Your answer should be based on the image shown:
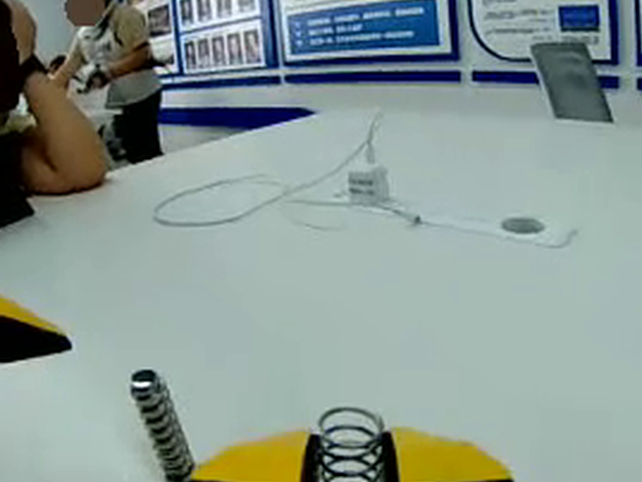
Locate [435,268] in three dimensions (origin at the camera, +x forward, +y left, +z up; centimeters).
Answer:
(37.5, -8.7, -2.2)

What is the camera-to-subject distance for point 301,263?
41.2cm

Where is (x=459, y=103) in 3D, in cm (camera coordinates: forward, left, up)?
(227.5, -66.2, 65.4)

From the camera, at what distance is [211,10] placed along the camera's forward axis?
3231mm

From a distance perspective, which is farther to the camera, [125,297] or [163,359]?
[125,297]

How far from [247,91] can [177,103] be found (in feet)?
3.109

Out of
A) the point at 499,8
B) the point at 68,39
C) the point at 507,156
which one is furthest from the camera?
the point at 68,39

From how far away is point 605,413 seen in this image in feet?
0.667

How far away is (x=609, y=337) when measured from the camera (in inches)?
10.16

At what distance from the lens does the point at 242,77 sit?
3269mm

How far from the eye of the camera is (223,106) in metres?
3.524

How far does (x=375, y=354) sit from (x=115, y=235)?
14.04 inches

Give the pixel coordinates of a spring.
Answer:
(349,478)

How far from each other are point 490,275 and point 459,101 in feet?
6.915

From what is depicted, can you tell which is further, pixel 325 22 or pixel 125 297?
pixel 325 22

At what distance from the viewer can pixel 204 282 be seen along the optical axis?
39.2cm

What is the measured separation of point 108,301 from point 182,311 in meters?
0.073

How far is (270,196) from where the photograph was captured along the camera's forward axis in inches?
23.31
